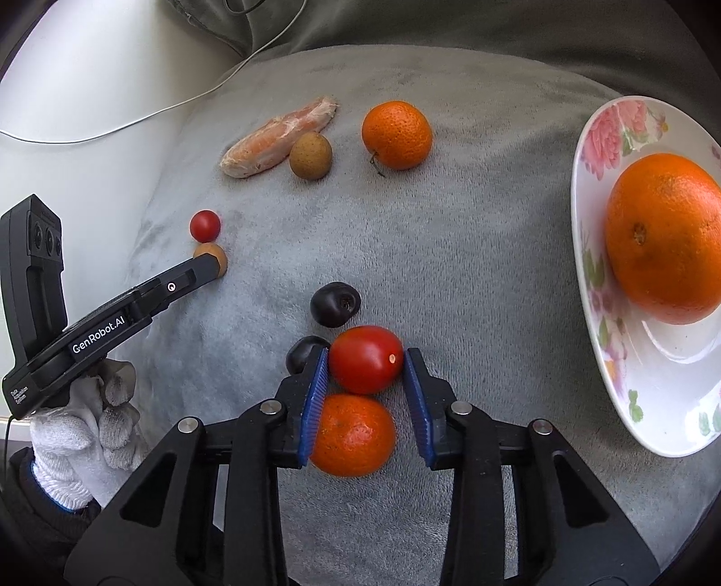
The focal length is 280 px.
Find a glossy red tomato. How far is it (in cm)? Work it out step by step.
Pixel: (366, 354)
Edge pixels: (328, 359), (402, 359)
Size in pixels = 402 - 328 = 74 px
Actual size ≈ 3.1 cm
Distance = focal length * actual size / size in pixels = 280 * 3.1 / 74 = 11.7 cm
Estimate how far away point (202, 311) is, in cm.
18.1
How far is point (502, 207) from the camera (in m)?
0.117
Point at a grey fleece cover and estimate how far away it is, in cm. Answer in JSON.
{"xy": [456, 249], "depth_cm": 12.3}
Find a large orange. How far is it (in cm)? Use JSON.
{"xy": [356, 430], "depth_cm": 10.0}
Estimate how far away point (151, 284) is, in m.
0.117
